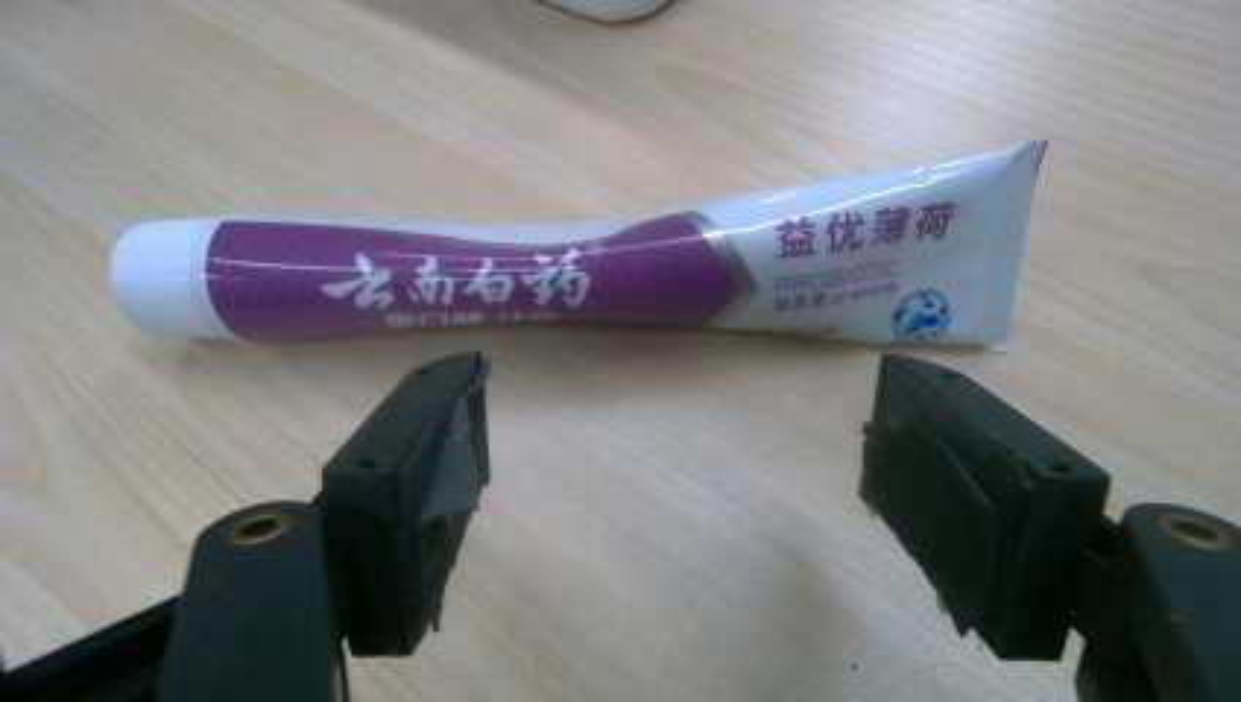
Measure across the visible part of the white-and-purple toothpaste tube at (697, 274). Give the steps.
Real size ≈ 19.1 cm
Edge pixels: (139, 325), (1022, 245)
Apparent size = √((1022 − 139)² + (325 − 245)²) = 887 px
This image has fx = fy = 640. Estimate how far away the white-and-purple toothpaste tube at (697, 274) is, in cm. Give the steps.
Depth = focal length × real size ÷ apparent size = 640 × 19.1 ÷ 887 = 13.8 cm
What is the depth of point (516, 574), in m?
0.126
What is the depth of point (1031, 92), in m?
0.193
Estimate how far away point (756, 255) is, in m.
0.126
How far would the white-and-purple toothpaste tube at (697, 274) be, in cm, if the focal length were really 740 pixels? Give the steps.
Depth = focal length × real size ÷ apparent size = 740 × 19.1 ÷ 887 = 15.9 cm
